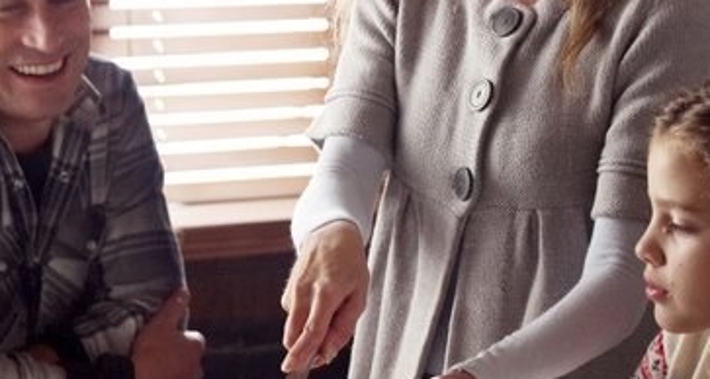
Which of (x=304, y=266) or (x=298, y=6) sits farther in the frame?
(x=298, y=6)

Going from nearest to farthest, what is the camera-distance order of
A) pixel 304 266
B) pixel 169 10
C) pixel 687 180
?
pixel 687 180, pixel 304 266, pixel 169 10

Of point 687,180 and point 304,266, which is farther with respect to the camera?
point 304,266

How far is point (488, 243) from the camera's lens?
75.5 inches

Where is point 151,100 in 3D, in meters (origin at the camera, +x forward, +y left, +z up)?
(3.44, 0.35, 0.15)

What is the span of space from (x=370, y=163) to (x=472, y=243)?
0.43 feet

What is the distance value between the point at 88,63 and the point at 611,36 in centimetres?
57

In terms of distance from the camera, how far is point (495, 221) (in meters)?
1.92

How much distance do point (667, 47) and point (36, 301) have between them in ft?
2.16

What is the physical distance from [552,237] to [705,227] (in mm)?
410

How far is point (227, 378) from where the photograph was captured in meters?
3.50

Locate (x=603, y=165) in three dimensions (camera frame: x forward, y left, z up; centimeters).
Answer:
(181, -22, 2)

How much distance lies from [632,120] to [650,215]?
94mm

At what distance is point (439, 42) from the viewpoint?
1.98 meters

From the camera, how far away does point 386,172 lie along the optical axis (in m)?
2.06

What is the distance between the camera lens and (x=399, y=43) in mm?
2011

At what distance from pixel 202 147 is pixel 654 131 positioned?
6.54 feet

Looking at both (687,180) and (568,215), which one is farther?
(568,215)

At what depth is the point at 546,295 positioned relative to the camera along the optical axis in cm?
190

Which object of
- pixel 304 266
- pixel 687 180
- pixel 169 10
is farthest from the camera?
pixel 169 10

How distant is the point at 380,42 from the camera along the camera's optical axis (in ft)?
6.64

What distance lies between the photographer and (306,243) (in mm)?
1831

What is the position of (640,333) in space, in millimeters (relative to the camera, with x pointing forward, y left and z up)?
(1928, -270, -136)
